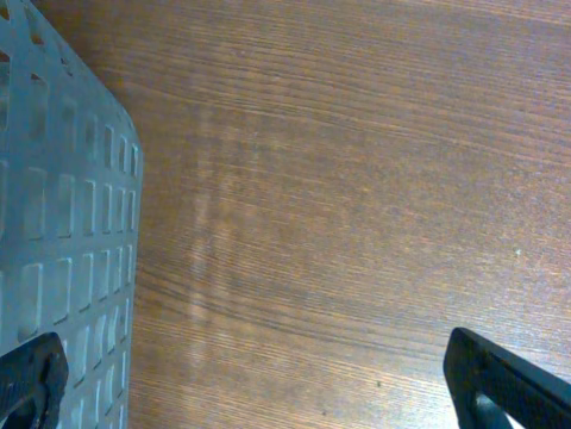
Tell me which way, left or right, the TCP should go for the grey perforated bin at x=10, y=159.
From the hand's current position, the grey perforated bin is to the left.
How far to go forward till I'm level with the grey perforated bin? Roughly is fine.
The forward distance from the fingertips along the gripper's axis to the grey perforated bin is 6 cm.
